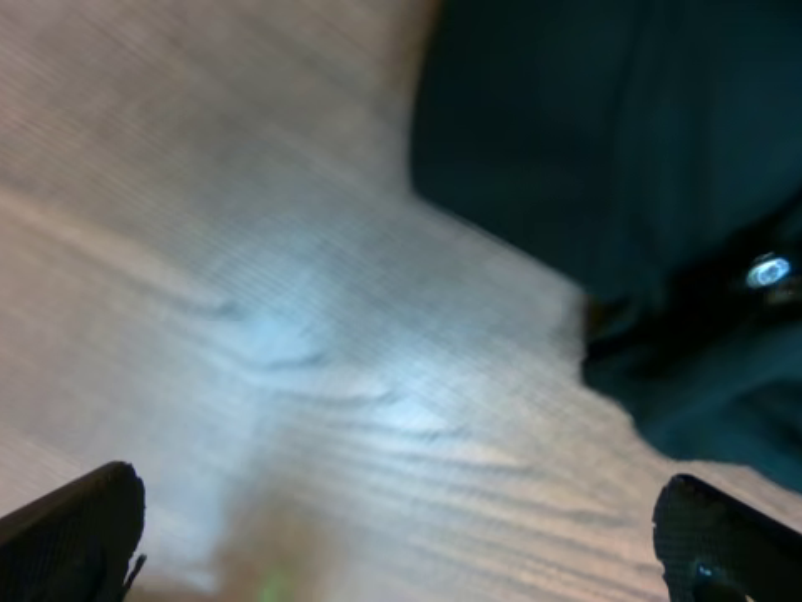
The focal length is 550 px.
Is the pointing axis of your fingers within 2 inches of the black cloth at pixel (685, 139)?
No.
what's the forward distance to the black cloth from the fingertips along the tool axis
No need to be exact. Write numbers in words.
Four inches.
